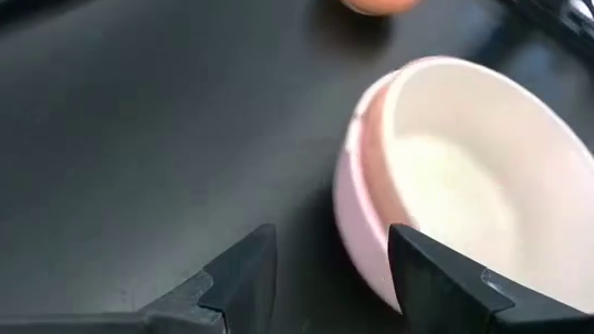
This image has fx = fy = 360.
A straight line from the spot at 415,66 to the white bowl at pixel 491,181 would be 11.4 cm long.
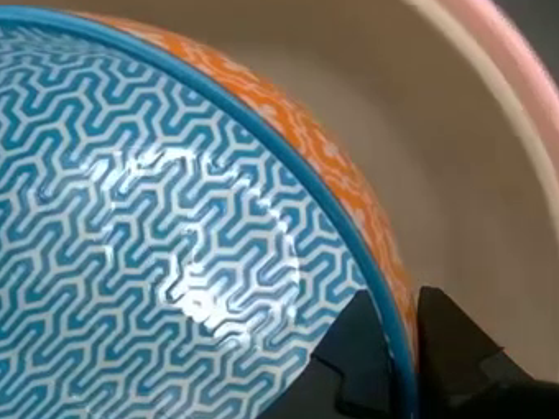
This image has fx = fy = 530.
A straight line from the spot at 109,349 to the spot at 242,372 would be 3.7 cm long.
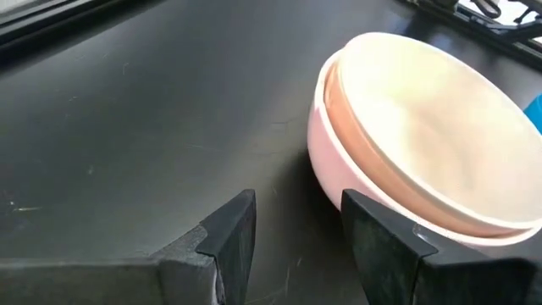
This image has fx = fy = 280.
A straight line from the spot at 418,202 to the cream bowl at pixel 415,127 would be 12.6 cm long.
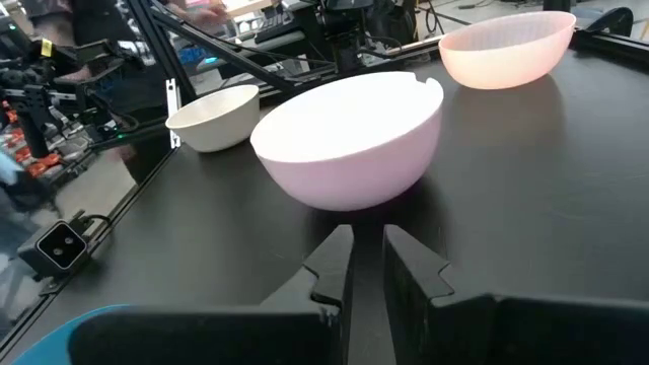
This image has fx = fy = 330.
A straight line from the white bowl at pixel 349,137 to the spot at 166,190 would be 32.5 cm long.
